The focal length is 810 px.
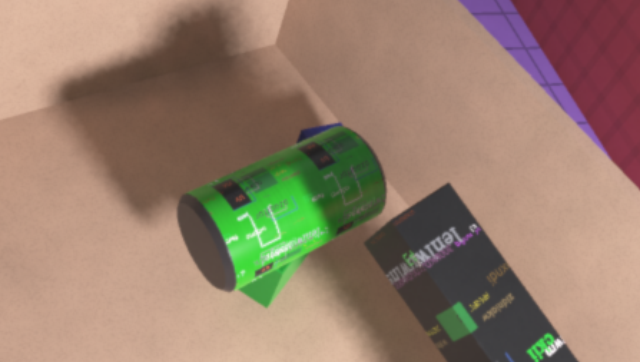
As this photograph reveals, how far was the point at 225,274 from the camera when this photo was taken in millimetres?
475

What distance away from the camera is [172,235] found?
58.4cm

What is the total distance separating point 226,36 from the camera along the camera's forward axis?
2.267 ft

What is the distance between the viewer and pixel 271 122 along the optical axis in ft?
2.23

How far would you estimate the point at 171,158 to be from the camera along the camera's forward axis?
62.7 centimetres

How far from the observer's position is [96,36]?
600 mm

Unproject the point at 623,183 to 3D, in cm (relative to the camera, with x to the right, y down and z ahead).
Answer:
(18.8, 0.2, 49.7)

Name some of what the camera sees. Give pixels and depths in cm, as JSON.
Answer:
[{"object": "can", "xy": [281, 206], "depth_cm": 48.4}]

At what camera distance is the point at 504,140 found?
21.96 inches

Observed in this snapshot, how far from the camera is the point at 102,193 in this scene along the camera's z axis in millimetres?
590
